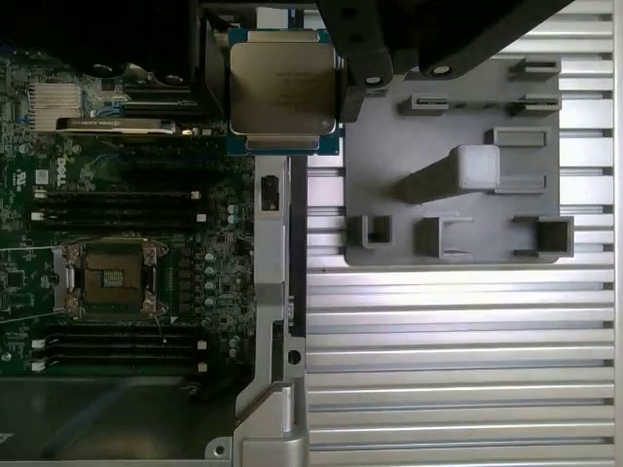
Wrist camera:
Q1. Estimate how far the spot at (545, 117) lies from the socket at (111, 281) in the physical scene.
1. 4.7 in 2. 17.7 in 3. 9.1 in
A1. 2

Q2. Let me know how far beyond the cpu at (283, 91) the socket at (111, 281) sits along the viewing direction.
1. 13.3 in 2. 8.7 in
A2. 2

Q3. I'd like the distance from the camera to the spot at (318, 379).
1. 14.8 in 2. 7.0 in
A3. 1

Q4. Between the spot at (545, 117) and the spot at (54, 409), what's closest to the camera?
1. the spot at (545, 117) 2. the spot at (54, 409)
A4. 2

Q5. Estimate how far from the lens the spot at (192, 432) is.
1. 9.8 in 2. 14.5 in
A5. 1

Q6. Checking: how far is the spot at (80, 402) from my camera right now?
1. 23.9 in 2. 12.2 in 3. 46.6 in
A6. 2

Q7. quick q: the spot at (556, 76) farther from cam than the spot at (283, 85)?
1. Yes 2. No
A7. 1

